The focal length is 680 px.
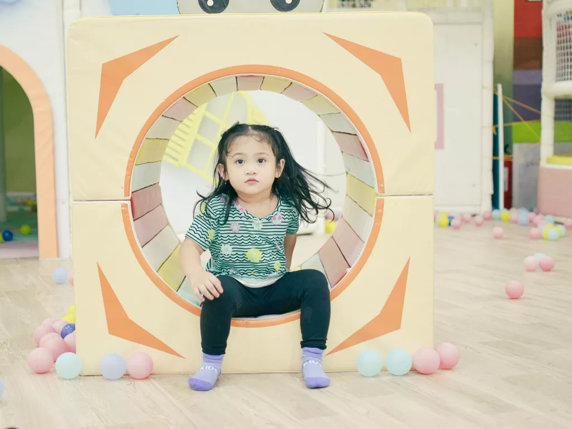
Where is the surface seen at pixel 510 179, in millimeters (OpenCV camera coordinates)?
(1911, -297, 5809)

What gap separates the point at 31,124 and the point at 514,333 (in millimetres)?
5701

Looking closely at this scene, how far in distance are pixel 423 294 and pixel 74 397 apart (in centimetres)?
92

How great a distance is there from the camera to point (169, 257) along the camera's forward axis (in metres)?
2.21

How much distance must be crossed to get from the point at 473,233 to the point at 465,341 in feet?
8.48

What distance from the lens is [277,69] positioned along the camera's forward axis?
5.77 ft

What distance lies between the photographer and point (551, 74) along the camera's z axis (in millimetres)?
4898

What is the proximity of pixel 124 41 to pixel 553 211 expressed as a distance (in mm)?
4110

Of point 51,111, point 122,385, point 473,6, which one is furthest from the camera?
point 473,6

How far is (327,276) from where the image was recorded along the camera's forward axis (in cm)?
226

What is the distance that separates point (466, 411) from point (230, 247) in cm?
75

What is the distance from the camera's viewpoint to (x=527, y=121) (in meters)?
5.76

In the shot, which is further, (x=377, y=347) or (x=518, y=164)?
(x=518, y=164)

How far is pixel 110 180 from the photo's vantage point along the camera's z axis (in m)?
1.77

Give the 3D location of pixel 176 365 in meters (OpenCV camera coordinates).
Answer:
(-0.29, 0.40, 1.81)

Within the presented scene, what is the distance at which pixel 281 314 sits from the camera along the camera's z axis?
1.88 m

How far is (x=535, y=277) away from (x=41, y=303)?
2.15 m

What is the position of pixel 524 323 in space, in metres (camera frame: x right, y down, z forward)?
(0.81, 0.37, 2.32)

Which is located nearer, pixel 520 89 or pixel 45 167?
pixel 45 167

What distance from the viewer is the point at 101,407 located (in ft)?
5.14

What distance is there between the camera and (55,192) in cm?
366

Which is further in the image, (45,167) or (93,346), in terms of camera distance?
(45,167)

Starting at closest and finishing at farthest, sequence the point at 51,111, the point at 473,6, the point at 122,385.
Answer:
the point at 122,385
the point at 51,111
the point at 473,6
